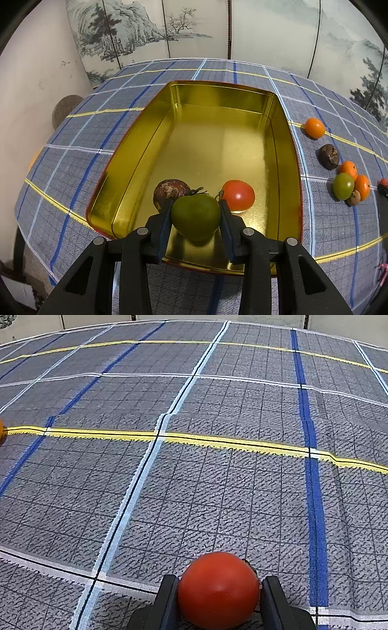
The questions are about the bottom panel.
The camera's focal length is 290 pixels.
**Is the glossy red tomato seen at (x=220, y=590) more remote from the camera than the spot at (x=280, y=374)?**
No.

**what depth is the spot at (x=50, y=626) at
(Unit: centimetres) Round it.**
The depth is 11 centimetres.

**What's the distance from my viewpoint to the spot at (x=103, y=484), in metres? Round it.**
About 0.18 metres from the camera.

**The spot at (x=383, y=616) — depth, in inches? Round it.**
Depth: 4 inches.

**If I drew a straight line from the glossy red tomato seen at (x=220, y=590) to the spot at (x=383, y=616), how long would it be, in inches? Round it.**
roughly 3 inches

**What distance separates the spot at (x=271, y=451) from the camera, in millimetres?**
Somewhere near 189 millimetres.

